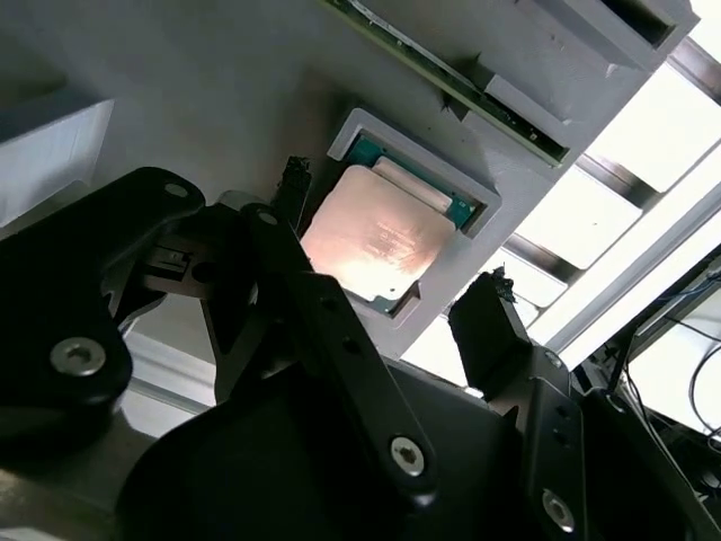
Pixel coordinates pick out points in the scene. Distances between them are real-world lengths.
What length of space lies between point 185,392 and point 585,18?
8.79 inches

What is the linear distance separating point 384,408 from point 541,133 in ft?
0.308

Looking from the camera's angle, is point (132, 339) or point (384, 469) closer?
point (384, 469)

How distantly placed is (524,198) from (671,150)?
0.054m

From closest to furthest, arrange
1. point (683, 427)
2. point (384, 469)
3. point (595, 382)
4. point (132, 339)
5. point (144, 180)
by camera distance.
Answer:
point (384, 469) < point (144, 180) < point (132, 339) < point (595, 382) < point (683, 427)

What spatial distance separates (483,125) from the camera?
0.144 meters

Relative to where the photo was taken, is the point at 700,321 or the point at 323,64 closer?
the point at 323,64

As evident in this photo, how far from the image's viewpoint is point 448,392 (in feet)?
0.291

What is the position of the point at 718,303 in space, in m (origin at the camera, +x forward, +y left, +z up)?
(1.059, -0.862, -0.085)

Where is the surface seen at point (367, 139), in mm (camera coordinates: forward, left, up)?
(138, -3, 40)

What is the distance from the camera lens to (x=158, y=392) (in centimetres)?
22.7

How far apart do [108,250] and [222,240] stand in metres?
0.027

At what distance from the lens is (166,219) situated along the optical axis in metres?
0.092

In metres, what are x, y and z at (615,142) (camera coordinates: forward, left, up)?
(0.154, -0.089, 0.044)

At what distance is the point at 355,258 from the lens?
0.511 feet

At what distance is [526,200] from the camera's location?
0.158 meters

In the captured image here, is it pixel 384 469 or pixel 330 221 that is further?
pixel 330 221

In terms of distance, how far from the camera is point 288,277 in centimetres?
9.0

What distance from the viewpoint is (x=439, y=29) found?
0.130m

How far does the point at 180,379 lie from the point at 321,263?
0.113 metres

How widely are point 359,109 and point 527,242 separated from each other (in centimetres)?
8.8

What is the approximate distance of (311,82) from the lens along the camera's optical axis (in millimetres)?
139

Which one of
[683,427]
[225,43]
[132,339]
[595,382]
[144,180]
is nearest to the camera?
[144,180]
